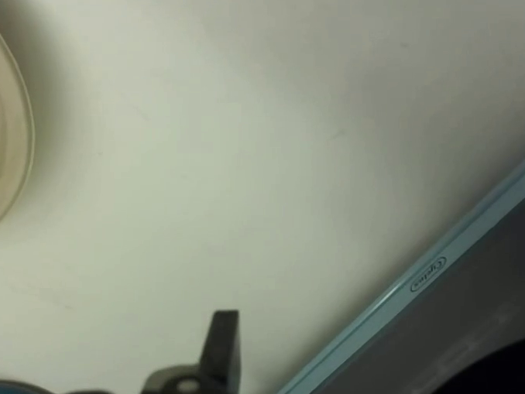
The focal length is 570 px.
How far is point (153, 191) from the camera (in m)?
0.341
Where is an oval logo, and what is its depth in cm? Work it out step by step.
Position in the image: (425, 276)
Opposite edges: (410, 290), (445, 258)
Size in pixels = sqrt((445 - 410)^2 + (290 - 258)^2) = 47 px
True size: about 2.6 cm
Distance from the camera = focal length * true size / size in pixels = 570 * 2.6 / 47 = 31.5 cm
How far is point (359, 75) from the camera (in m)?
0.312
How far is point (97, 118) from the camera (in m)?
0.323
